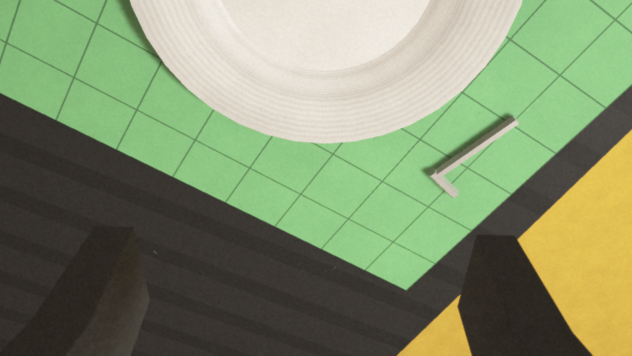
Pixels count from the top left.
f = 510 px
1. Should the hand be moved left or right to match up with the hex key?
Right
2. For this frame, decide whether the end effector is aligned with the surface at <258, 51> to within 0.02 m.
No
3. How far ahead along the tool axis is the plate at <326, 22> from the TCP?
0.203 m
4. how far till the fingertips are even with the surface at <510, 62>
0.205 m
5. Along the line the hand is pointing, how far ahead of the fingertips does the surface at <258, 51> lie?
0.203 m
